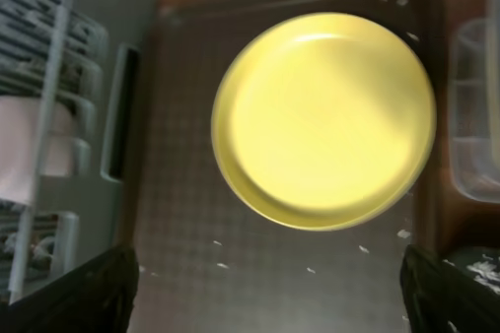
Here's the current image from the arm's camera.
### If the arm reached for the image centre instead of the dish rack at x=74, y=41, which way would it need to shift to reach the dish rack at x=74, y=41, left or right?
left

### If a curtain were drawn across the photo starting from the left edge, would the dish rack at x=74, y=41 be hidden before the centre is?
yes

